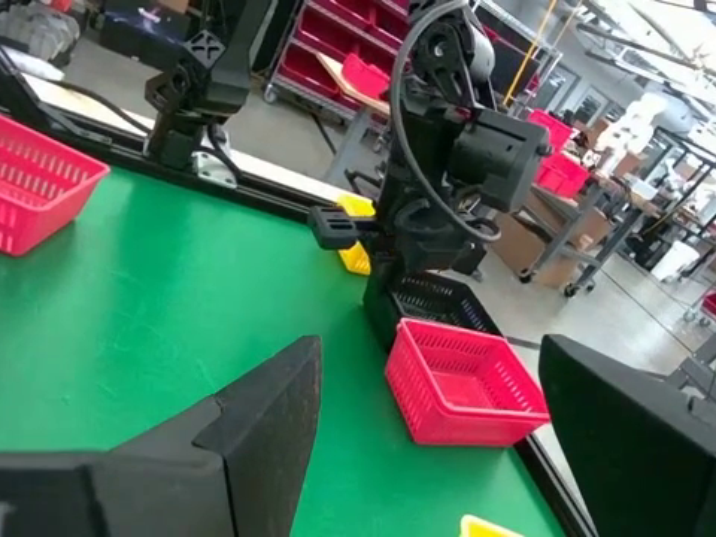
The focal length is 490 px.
[request] What's the z-distance of the point at (188, 170) from the camera (metres)? Leave out the unit.
[reply] 0.60
[request] When you look at this photo, can you tell me which of the two, the point at (348, 264) or the point at (367, 32), is positioned farther away from the camera that took it?
[reply] point at (367, 32)
[request] Could you figure out which of the point at (437, 81) and the point at (676, 148) is farther away?
[reply] point at (676, 148)
[request] How far back from the lens is the point at (322, 132) (metres)? Leave out the unit.
[reply] 3.86
[request] Estimate, in the real 3D scene, the distance from the point at (667, 127) to the point at (348, 264). (in metres) Leave out the unit.
[reply] 4.76
[request] How far does the point at (437, 81) sit from the point at (188, 170) (metres)? Leave out the unit.
[reply] 0.34
